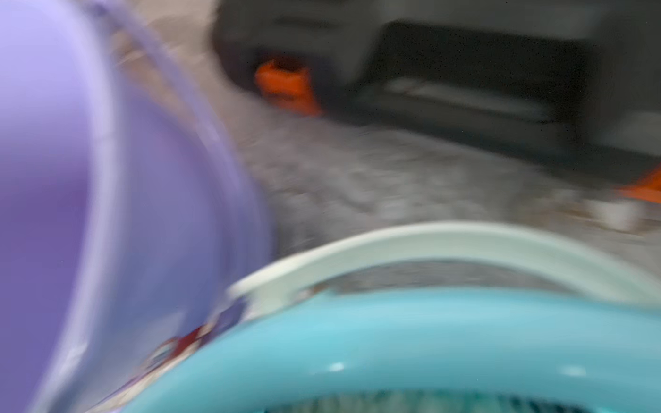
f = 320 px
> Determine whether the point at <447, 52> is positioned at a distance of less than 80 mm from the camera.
no
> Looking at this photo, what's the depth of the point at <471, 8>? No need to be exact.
17 cm
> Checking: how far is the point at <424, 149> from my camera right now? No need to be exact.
24 cm
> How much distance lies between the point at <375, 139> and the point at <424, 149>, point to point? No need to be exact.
4 cm
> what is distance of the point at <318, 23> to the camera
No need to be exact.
19 cm
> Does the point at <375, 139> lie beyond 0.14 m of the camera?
yes
